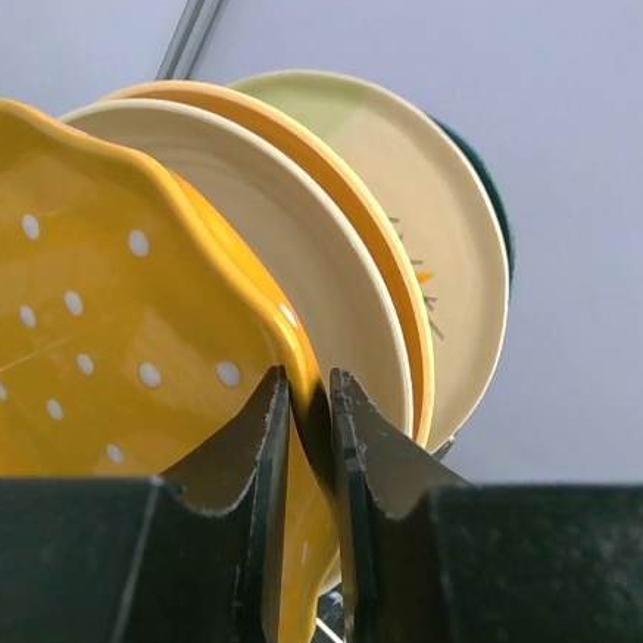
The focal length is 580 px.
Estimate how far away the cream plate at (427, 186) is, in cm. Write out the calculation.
Actual span ≈ 16.2 cm
Edges: (322, 72), (489, 380)
Span in the image = √((489 - 322)² + (380 - 72)²) = 350 px
Depth = focal length · actual span / span in the image = 580 · 16.2 / 350 = 26.8 cm
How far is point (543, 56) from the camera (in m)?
0.554
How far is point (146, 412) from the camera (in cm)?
17.7
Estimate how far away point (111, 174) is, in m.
0.168
